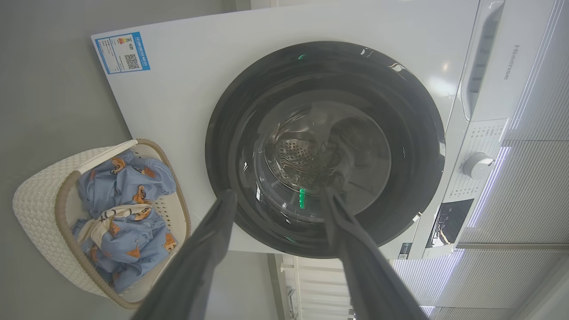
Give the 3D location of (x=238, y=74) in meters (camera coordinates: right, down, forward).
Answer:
(-0.088, -0.182, 0.413)

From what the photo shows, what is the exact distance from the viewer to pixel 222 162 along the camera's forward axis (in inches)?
18.67

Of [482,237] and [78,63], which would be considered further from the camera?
[482,237]

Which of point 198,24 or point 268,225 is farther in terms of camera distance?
point 268,225

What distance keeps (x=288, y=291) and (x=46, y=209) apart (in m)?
2.029

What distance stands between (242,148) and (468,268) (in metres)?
2.356

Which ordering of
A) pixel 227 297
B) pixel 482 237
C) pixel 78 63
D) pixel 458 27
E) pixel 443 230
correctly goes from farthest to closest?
pixel 482 237
pixel 227 297
pixel 443 230
pixel 78 63
pixel 458 27

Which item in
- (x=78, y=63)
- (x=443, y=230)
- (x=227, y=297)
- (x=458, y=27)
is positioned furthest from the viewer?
(x=227, y=297)

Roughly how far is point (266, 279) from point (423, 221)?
4.921 ft

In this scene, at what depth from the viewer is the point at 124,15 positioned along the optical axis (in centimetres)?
51.2

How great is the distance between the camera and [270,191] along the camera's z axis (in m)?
0.562

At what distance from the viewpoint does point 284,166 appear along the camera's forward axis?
547 mm

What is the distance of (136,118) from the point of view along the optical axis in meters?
0.487

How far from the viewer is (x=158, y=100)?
45.9cm

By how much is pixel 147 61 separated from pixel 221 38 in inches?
6.38

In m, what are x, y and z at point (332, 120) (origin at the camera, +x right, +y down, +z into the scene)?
(0.100, -0.105, 0.461)

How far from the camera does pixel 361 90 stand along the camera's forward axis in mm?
391

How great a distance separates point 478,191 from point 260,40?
0.563 metres

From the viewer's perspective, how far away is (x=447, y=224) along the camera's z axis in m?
0.529

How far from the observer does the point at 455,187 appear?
1.560 feet

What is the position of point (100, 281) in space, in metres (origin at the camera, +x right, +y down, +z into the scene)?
(-0.275, 0.165, 0.313)

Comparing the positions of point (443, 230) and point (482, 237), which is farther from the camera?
point (482, 237)

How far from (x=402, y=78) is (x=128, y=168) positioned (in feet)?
1.705
